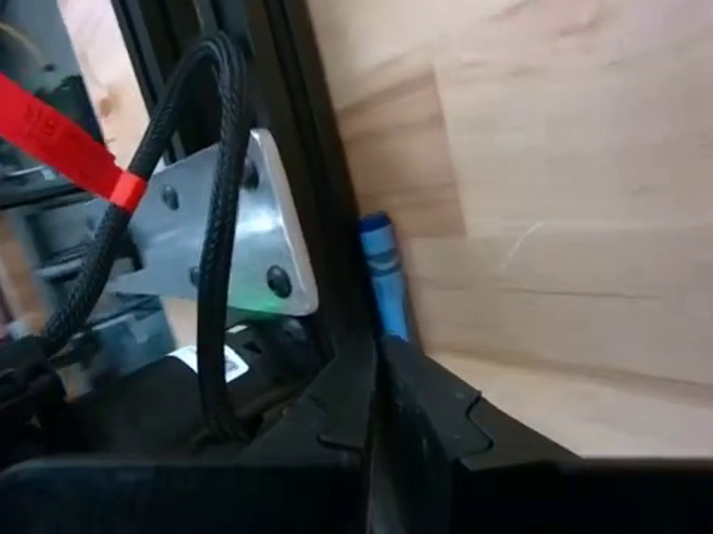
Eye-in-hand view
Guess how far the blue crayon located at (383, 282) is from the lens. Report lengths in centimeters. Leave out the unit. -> 12.9
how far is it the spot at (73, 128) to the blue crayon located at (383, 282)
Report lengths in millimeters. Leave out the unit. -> 86
